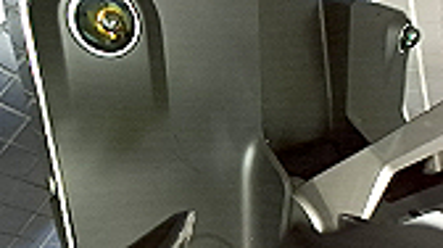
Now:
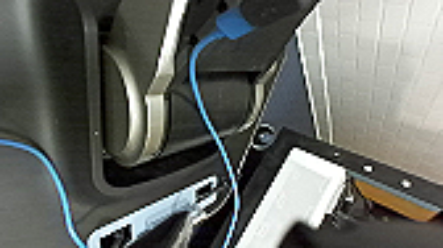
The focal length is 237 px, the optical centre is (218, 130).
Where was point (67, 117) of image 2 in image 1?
[259, 237]
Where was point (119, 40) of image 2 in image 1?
[306, 195]
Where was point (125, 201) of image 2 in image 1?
out of view
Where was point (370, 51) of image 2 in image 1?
out of view
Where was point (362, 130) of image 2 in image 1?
out of view
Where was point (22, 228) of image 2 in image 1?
out of view
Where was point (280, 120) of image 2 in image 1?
hidden
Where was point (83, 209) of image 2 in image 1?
out of view
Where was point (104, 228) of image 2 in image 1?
out of view
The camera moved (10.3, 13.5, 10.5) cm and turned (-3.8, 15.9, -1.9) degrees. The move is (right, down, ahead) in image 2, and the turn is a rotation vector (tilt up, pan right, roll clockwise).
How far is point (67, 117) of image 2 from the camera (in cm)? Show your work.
In image 1: (259, 237)
Lens distortion: small
Corrected for the turn = (259, 237) rotated by (3.8, -15.9, 1.9) degrees = (189, 218)
Parallax in x = 189 - 67 = 122 px
Pixels from centre = 189 - 218 = -29 px
Depth = (focal length * move right - pixels from centre * move ahead) / parallax = (237 * 10.3 - (-29) * 10.5) / 122 = (2441.1 - (-304.5)) / 122 = 2745.6 / 122 = 22.5 cm
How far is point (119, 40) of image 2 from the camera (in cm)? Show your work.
In image 1: (306, 195)
Lens distortion: small
Corrected for the turn = (306, 195) rotated by (3.8, -15.9, 1.9) degrees = (234, 177)
Parallax in y = 177 - 40 = 137 px
Pixels from centre = 177 - 130 = 47 px
Depth = (focal length * move down - pixels from centre * move ahead) / parallax = (237 * 13.5 - 47 * 10.5) / 137 = (3199.5 - 493.5) / 137 = 2706 / 137 = 19.8 cm
